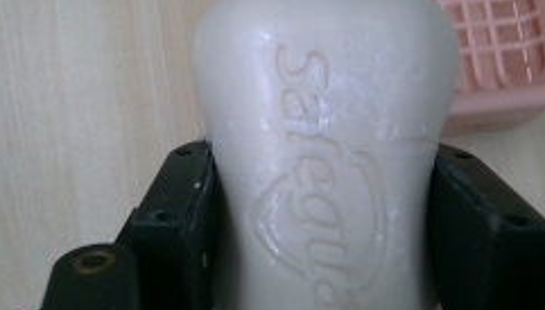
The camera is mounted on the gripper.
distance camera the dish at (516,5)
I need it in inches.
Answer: 7.1 inches
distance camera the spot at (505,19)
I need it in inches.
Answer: 7.1 inches
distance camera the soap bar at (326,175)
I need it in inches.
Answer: 2.8 inches
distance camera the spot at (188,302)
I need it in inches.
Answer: 2.8 inches
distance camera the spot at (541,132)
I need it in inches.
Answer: 7.6 inches
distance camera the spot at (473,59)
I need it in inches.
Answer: 7.0 inches
